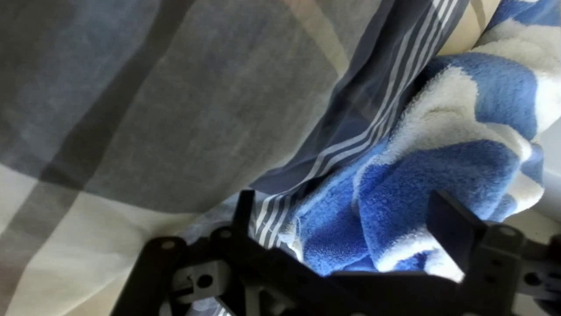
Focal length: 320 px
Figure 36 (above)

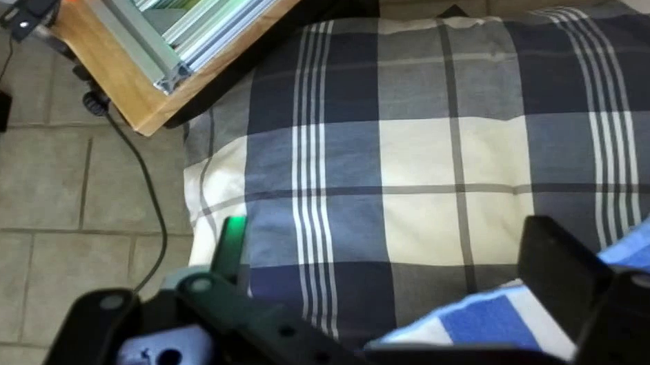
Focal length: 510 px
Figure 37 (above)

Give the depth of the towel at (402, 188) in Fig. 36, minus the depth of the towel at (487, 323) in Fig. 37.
-30.8 centimeters

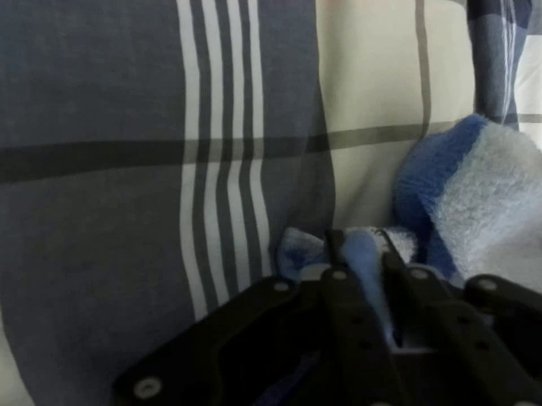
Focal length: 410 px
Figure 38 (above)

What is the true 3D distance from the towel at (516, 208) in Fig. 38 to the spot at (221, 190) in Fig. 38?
Approx. 12.2 centimeters

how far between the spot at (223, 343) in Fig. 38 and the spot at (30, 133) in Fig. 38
Approx. 7.6 centimeters

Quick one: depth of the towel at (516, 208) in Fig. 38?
Approx. 17.0 centimeters

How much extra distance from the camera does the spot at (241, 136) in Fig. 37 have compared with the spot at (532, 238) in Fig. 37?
Approx. 45.3 centimeters

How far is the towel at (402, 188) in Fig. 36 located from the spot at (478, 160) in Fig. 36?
Approx. 4.7 centimeters

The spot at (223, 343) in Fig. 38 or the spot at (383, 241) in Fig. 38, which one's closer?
The spot at (223, 343) in Fig. 38

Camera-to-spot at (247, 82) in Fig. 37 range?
Approx. 62.6 centimeters

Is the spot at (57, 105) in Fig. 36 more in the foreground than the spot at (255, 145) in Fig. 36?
Yes

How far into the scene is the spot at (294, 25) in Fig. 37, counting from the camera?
Approx. 61.1 centimeters

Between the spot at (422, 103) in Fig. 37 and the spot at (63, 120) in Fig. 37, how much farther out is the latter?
Approx. 85.5 centimeters

